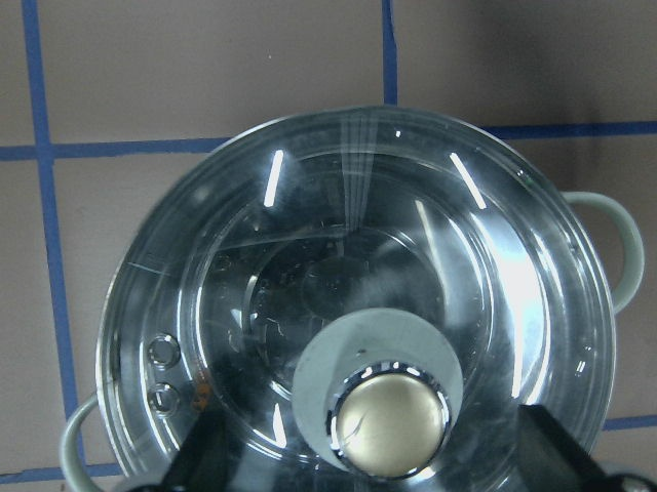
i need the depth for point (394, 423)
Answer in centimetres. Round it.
17 cm
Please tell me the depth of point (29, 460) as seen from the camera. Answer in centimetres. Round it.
35 cm
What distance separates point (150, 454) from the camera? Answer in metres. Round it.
0.23 m
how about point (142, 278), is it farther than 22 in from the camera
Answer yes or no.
no
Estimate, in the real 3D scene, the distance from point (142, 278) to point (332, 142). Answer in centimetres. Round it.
11 cm
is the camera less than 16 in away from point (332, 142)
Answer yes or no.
yes
